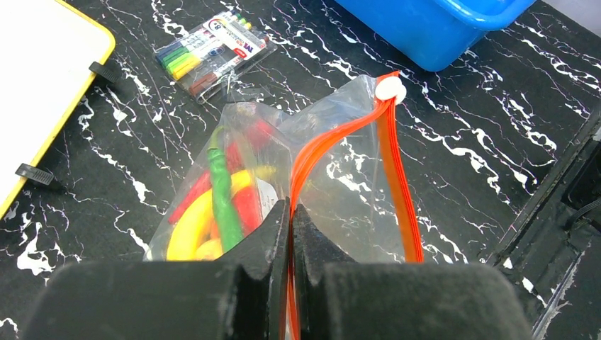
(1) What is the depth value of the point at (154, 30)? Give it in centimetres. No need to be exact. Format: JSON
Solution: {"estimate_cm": 45}
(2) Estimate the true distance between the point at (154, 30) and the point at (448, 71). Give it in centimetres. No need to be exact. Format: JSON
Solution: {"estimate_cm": 45}
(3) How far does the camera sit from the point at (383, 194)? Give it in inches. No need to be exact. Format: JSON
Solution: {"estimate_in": 15}
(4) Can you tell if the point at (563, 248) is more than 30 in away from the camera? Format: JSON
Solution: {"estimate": false}
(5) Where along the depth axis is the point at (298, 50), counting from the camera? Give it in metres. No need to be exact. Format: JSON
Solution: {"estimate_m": 0.46}
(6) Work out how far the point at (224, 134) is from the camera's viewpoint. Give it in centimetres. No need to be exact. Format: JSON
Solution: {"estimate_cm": 39}
